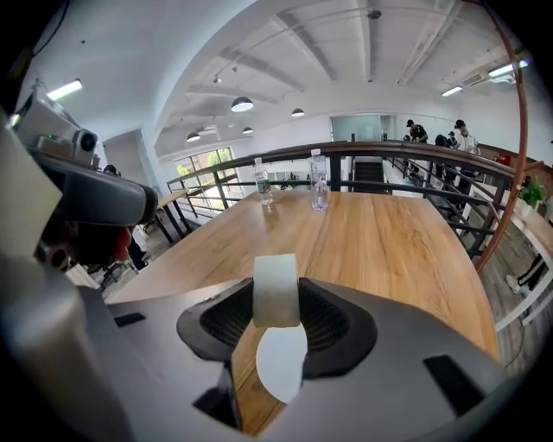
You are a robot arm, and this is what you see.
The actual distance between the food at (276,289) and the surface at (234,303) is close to 0.03 m.
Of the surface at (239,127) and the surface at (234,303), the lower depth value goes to the surface at (234,303).
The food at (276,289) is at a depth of 0.09 m.
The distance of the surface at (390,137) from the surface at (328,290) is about 6.17 m.
